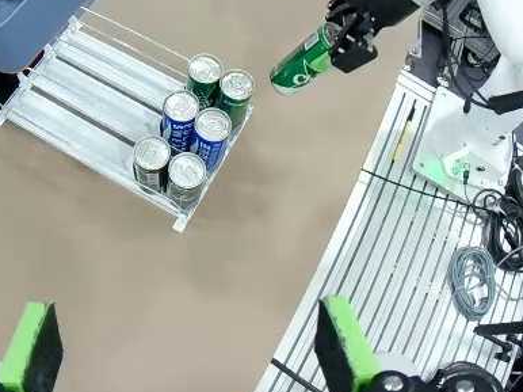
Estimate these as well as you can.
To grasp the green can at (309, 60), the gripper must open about 1.9 in.
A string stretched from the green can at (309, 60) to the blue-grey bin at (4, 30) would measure 15.7 in.
